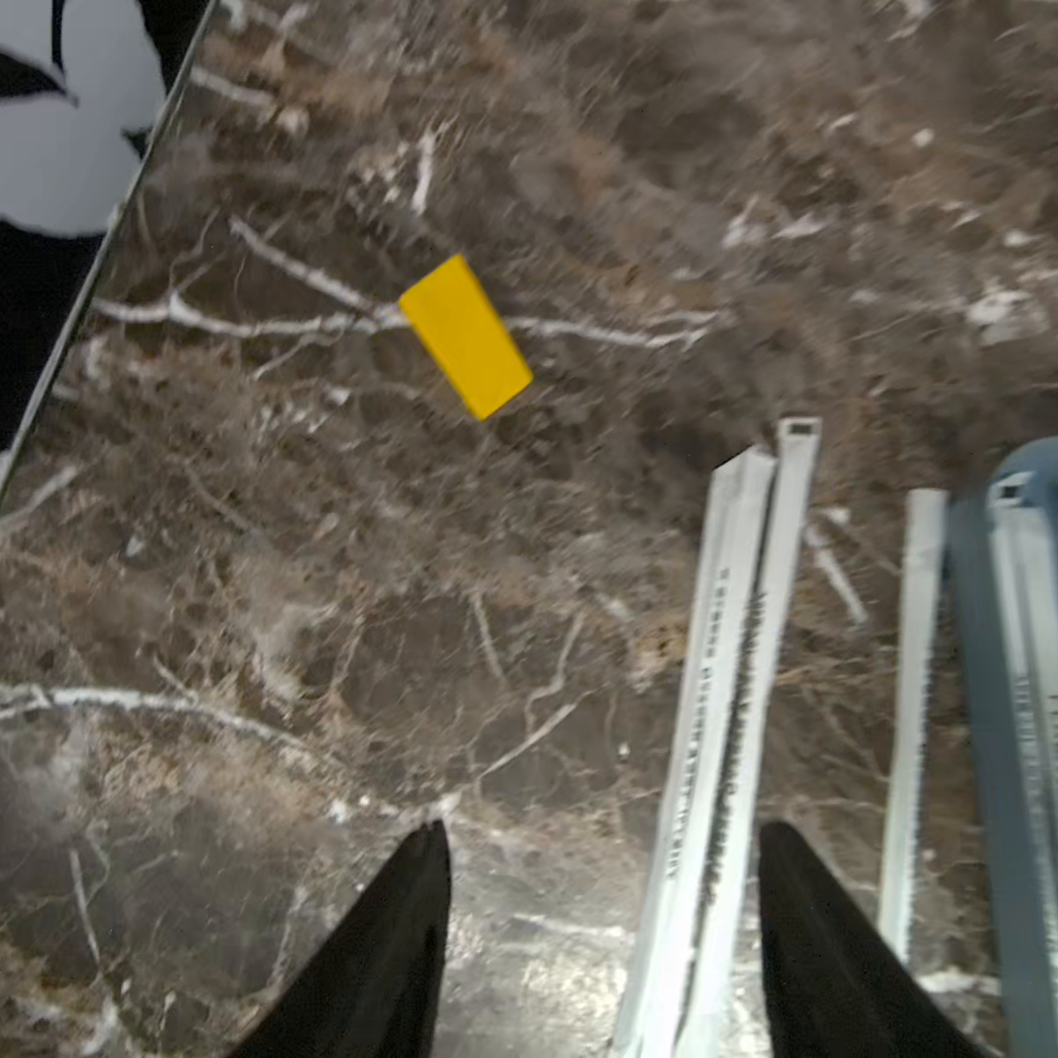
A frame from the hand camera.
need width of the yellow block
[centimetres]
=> 3.1
